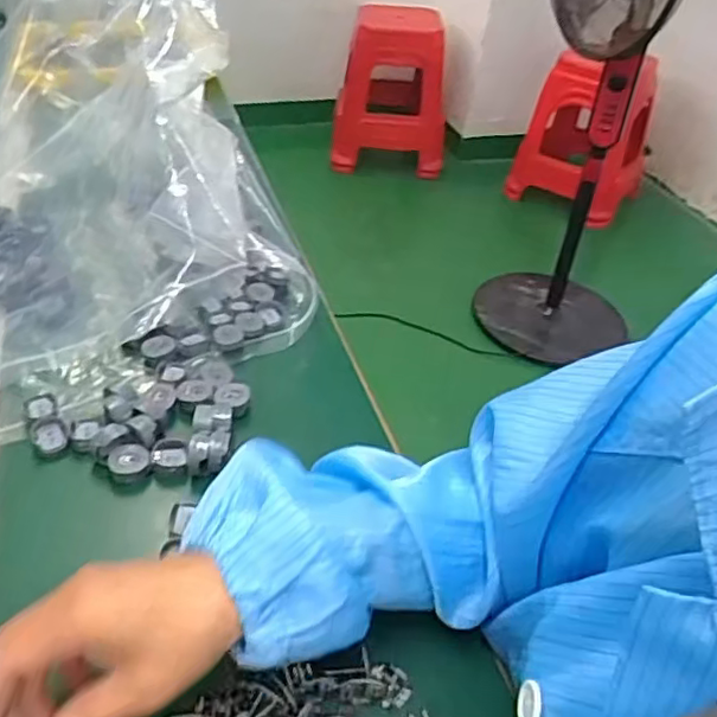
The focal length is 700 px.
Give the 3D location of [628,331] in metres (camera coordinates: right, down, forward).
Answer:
(0.727, -0.082, 1.986)

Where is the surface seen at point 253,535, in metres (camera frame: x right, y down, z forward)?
(-0.053, 0.086, 0.354)

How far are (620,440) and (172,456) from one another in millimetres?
314

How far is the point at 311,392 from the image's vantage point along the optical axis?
24.00 inches

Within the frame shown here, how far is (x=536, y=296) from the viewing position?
1.867 metres

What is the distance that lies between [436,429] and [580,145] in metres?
1.284

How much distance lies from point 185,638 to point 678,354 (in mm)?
250

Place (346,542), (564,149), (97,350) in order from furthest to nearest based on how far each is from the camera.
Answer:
(564,149) > (97,350) > (346,542)

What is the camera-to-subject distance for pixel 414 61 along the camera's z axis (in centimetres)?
222.9

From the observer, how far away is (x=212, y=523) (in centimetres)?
37.7

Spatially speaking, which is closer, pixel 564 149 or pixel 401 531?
pixel 401 531

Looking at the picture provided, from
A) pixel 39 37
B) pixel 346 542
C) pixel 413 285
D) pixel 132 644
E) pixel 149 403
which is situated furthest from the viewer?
pixel 413 285

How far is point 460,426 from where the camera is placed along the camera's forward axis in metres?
1.744

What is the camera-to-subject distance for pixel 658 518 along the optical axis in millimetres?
302

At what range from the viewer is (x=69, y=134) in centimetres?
78.9

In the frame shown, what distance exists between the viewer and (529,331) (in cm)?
182.4

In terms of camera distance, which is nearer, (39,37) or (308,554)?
(308,554)

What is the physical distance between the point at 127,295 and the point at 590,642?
1.615 feet

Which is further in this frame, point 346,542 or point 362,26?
point 362,26

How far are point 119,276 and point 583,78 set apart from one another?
1.755m

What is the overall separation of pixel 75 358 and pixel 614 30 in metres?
1.237

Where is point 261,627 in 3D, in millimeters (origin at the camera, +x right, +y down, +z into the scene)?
(-48, 128, 352)

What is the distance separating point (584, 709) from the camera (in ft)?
1.011
